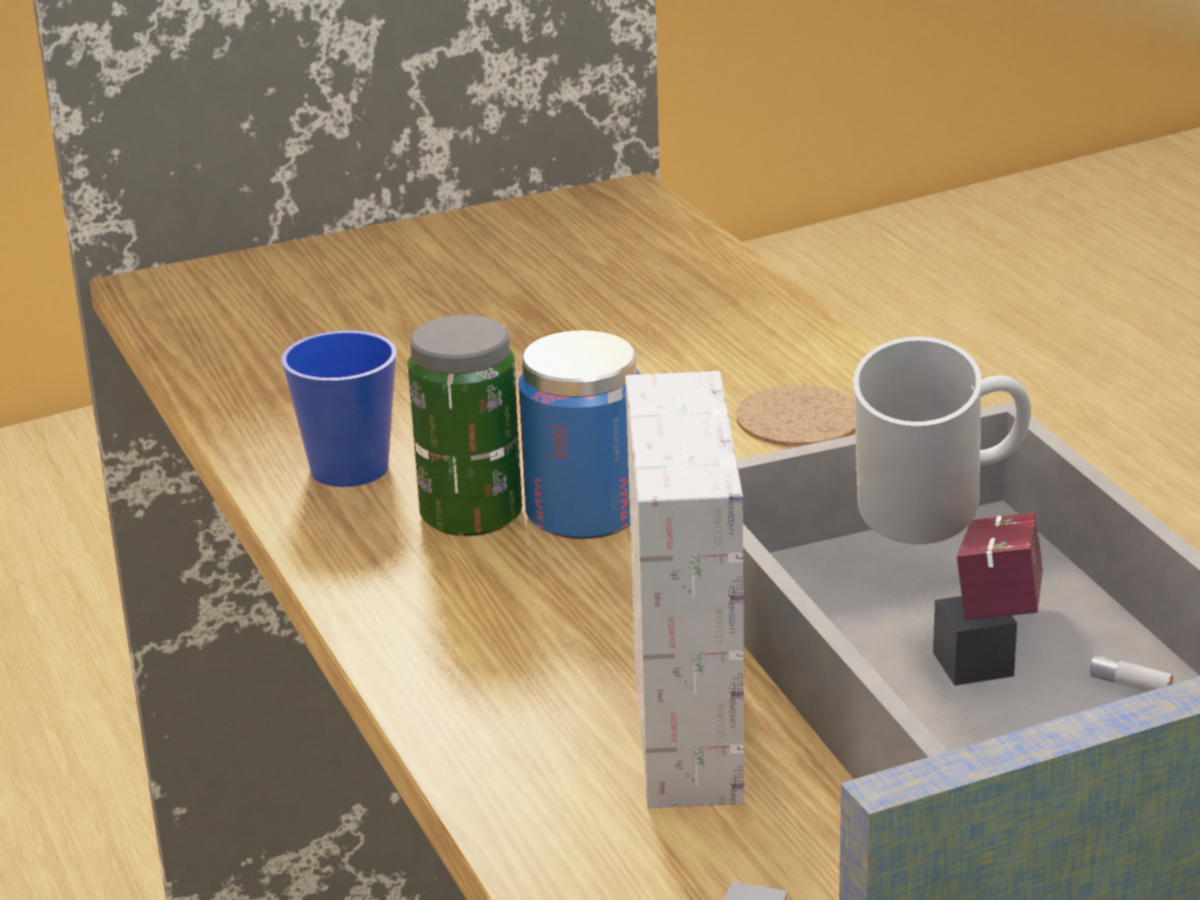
the cup at (343, 404) / the spot at (172, 299) distance (feet):
1.4
more distant of the spot at (172, 299) / the mug at (929, 458):
spot at (172, 299)
the block at (973, 644) depth (from camera) (feet):
4.9
closest to lens, the spot at (1037, 688) or the spot at (717, 346):
spot at (1037, 688)
the jar at (576, 433) z-depth (feet):
5.4
closer: the cup at (343, 404) or the spot at (730, 76):
cup at (343, 404)
the block at (973, 644) / the spot at (717, 346) distance (feet):
1.8
